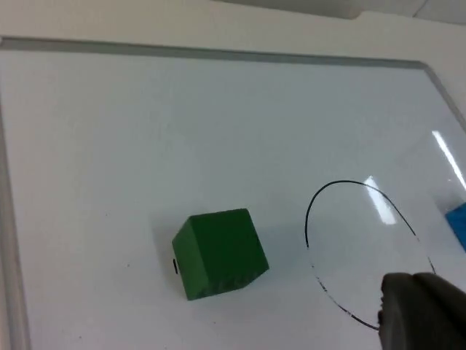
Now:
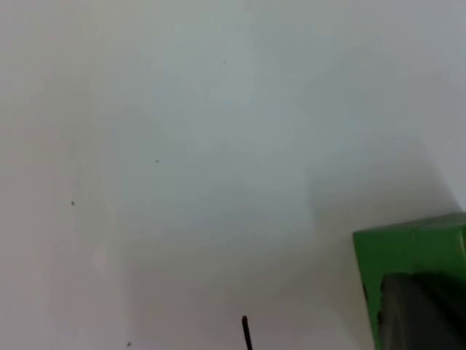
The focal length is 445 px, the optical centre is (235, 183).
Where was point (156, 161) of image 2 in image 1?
[141, 207]
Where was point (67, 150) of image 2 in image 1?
[107, 202]
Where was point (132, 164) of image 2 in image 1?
[132, 208]
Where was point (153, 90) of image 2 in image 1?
[139, 182]
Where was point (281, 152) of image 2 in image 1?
[191, 205]
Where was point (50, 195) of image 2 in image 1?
[101, 217]
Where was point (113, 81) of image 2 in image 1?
[124, 178]
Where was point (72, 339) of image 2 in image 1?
[110, 268]
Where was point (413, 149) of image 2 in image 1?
[247, 206]
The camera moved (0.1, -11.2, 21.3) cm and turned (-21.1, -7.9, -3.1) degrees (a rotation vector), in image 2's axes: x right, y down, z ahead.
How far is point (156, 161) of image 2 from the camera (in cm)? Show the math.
In image 1: (141, 207)
Lens distortion: small
Without the rotation = (141, 207) rotated by (21.1, 7.9, 3.1) degrees = (205, 36)
Disparity in y = 36 - 161 = -125 px
Pixels from centre = 36 - 183 = -147 px
Depth = (focal length * move down - pixels from centre * move ahead) / disparity = (445 * (-11.2) - (-147) * 21.3) / (-125) = (-4984 - (-3131.1)) / (-125) = -1852.9 / (-125) = 14.8 cm
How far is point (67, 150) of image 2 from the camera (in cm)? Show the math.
In image 1: (107, 202)
Lens distortion: small
Without the rotation = (107, 202) rotated by (21.1, 7.9, 3.1) degrees = (170, 29)
Disparity in y = 29 - 150 = -121 px
Pixels from centre = 29 - 183 = -154 px
Depth = (focal length * move down - pixels from centre * move ahead) / disparity = (445 * (-11.2) - (-154) * 21.3) / (-121) = (-4984 - (-3280.2)) / (-121) = -1703.8 / (-121) = 14.1 cm
